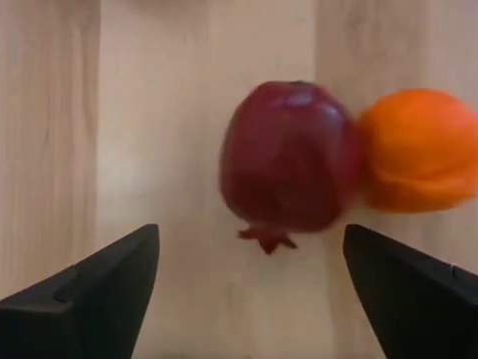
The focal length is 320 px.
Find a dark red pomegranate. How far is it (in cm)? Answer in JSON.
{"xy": [291, 158], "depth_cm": 9.0}
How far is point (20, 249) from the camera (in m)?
0.131
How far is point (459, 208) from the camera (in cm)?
13.3
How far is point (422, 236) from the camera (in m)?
0.133
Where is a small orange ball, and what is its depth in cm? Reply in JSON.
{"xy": [423, 150], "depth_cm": 9.4}
